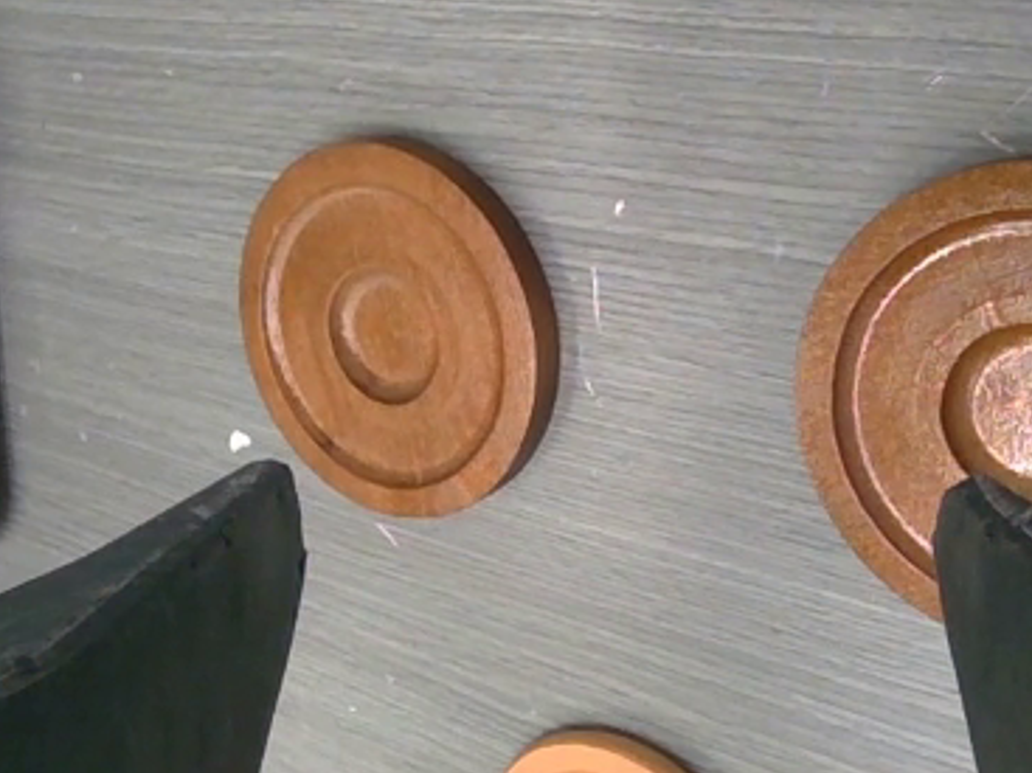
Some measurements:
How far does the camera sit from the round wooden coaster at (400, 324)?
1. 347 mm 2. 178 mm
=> 1
